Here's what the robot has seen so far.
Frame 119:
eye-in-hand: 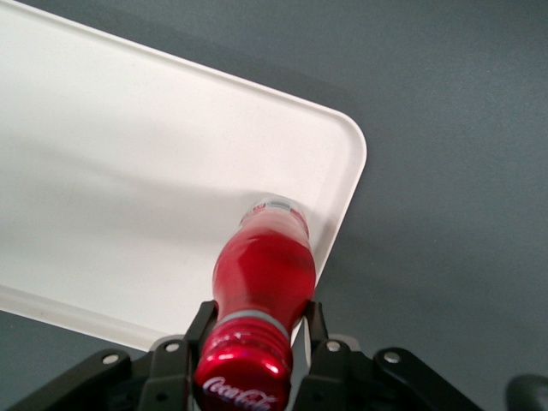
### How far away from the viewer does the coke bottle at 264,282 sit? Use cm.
12.9 centimetres.

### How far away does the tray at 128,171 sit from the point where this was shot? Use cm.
28.0 centimetres.

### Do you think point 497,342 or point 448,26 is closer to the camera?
Point 448,26.

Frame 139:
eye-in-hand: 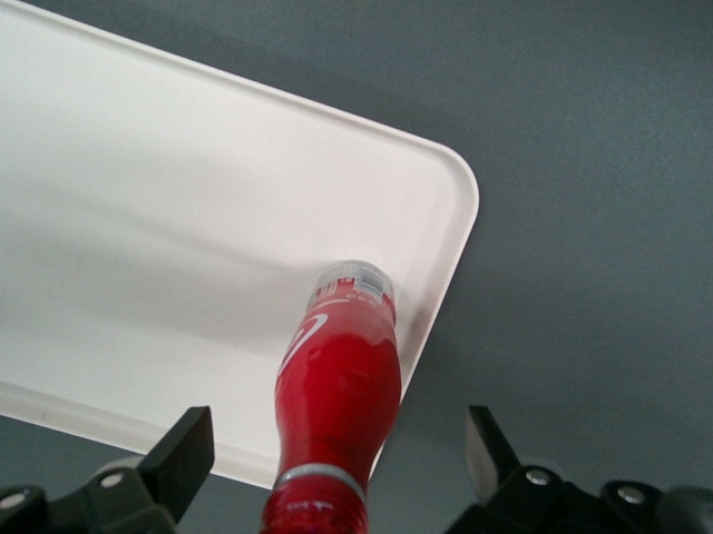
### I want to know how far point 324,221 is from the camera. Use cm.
26.7 centimetres.

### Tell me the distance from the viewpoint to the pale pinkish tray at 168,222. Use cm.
26.8 centimetres.

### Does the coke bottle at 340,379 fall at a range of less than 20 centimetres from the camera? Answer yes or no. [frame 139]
Yes.

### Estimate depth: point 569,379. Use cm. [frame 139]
29.9 centimetres.

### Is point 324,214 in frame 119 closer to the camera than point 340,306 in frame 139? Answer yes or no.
No.

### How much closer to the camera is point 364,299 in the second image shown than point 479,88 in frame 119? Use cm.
5.0 centimetres.

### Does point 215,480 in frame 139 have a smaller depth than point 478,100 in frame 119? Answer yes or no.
No.

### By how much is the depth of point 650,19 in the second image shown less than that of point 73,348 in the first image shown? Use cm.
9.7 centimetres.

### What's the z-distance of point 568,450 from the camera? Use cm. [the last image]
31.7 centimetres.

